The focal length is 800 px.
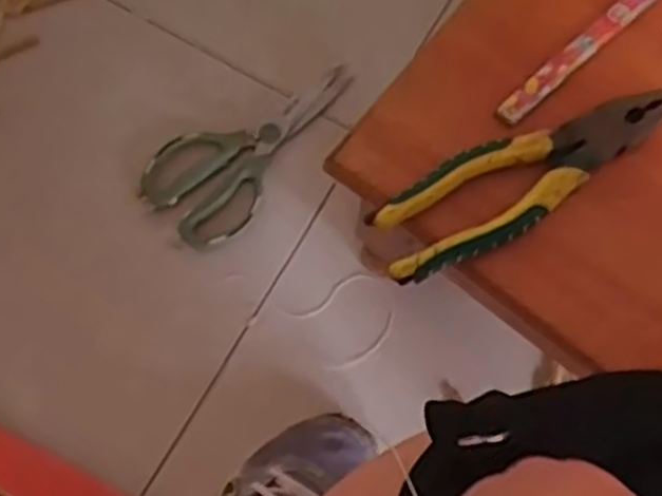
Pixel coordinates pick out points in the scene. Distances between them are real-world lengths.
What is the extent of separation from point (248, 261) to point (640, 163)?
14.35 inches

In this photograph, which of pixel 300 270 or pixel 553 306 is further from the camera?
pixel 300 270

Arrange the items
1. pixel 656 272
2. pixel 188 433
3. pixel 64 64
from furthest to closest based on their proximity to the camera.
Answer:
pixel 64 64, pixel 188 433, pixel 656 272

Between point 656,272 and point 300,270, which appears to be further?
point 300,270

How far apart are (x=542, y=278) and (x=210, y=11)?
1.621 ft

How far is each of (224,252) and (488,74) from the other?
0.309 meters

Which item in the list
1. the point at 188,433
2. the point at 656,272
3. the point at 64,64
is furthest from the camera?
the point at 64,64

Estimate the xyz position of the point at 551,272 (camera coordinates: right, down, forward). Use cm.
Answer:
(12.3, 1.4, 44.9)

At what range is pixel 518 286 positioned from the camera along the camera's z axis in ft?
1.473

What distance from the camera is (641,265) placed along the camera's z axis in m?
0.447

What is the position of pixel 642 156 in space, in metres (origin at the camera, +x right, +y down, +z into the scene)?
(0.176, -0.052, 0.459)

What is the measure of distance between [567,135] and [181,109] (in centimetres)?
50.2

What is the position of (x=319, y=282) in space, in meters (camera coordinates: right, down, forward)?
(-0.010, 0.031, 0.715)

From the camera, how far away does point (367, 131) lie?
472 millimetres

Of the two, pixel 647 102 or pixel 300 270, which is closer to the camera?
pixel 647 102

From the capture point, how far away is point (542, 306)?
1.478 feet

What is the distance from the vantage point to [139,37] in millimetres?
816

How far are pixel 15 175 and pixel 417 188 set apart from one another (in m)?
0.440

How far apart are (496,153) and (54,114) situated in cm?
47.5

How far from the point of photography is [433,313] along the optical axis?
2.372ft

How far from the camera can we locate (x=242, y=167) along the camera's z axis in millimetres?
723

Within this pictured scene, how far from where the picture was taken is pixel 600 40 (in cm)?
48.0

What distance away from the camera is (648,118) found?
1.515 ft
